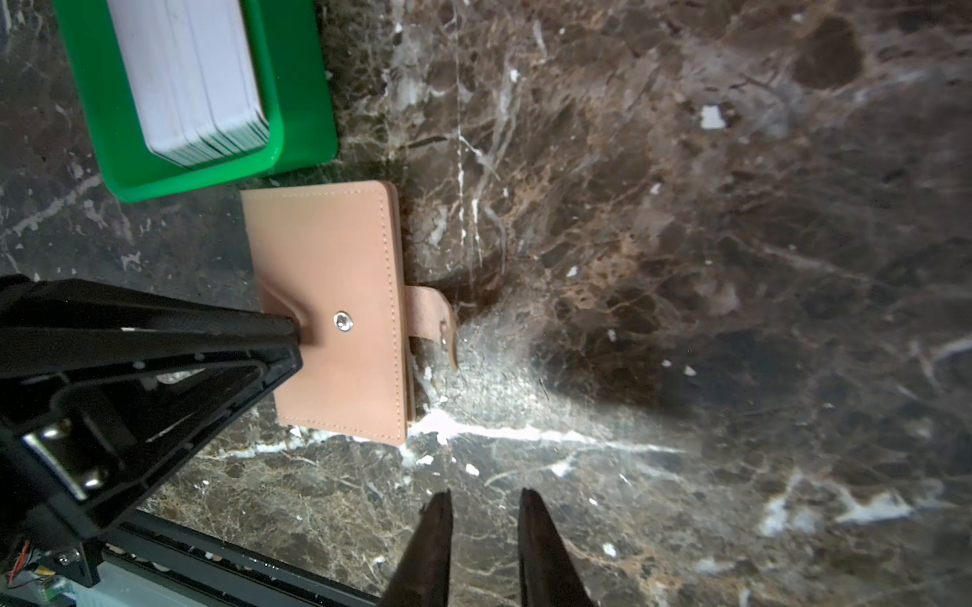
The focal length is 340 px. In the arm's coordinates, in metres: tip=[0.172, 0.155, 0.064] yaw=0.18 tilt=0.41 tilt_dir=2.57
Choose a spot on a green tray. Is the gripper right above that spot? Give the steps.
Green tray: pixel (139, 175)
Going straight down, the gripper lands at: (523, 413)
Offset right in the picture ≈ -0.154 m
Offset up in the picture ≈ 0.092 m
Picture right, in the arm's axes = (cos(yaw), sin(yaw)) = (cos(0.18), sin(0.18)) = (0.984, 0.179)
Picture up, in the arm's axes = (-sin(yaw), cos(yaw)) = (-0.179, 0.984)
Move = offset right * picture right + offset up * picture up = -0.154 * (0.984, 0.179) + 0.092 * (-0.179, 0.984) = (-0.168, 0.063) m
Target = tip + move = (0.172, 0.155) + (-0.168, 0.063) = (0.004, 0.218) m
Distance to move = sqrt((-0.168)^2 + 0.063^2) = 0.179 m
Lined up (within 0.02 m)? 0.179 >= 0.02, so no
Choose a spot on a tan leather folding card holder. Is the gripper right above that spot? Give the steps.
Tan leather folding card holder: pixel (325, 232)
Going straight down, the gripper lands at: (523, 413)
Offset right in the picture ≈ -0.084 m
Offset up in the picture ≈ 0.071 m
Picture right, in the arm's axes = (cos(yaw), sin(yaw)) = (cos(0.18), sin(0.18)) = (0.984, 0.179)
Picture up, in the arm's axes = (-sin(yaw), cos(yaw)) = (-0.179, 0.984)
Move = offset right * picture right + offset up * picture up = -0.084 * (0.984, 0.179) + 0.071 * (-0.179, 0.984) = (-0.095, 0.055) m
Target = tip + move = (0.172, 0.155) + (-0.095, 0.055) = (0.077, 0.210) m
Distance to move = sqrt((-0.095)^2 + 0.055^2) = 0.110 m
Lined up (within 0.02 m)? 0.110 >= 0.02, so no
